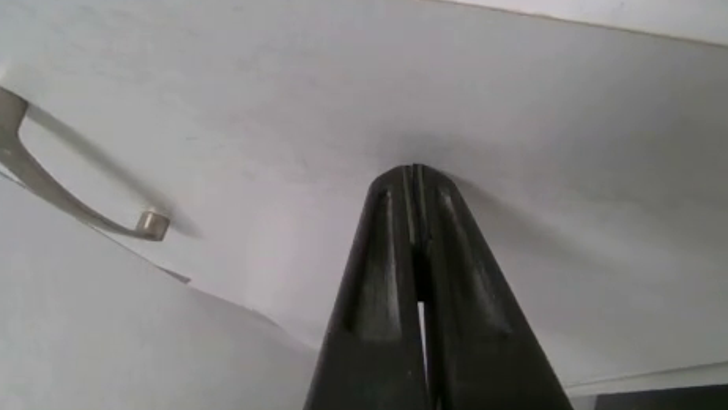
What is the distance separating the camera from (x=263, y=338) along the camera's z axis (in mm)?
929

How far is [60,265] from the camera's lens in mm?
1006

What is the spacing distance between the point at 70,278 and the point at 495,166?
1068 mm

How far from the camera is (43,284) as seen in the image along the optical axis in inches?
39.25

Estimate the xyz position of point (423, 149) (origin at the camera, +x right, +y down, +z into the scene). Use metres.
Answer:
(0.014, -0.013, 0.123)

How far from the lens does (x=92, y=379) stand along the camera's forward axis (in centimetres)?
93.7

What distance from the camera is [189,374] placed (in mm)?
923

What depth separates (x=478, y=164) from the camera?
0.397ft

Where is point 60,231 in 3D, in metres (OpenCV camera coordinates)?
(-0.597, 0.051, 1.026)

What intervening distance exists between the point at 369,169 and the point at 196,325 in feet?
2.924

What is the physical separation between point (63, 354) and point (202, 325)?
26.3 cm

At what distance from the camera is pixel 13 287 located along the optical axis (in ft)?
3.284

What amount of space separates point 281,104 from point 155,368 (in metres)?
0.935

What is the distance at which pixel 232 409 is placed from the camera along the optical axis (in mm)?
900

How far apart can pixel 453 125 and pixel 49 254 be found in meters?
1.108

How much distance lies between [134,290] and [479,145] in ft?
3.246

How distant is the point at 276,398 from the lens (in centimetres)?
89.8

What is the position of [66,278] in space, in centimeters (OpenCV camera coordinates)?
(-56.8, 14.0, 99.7)
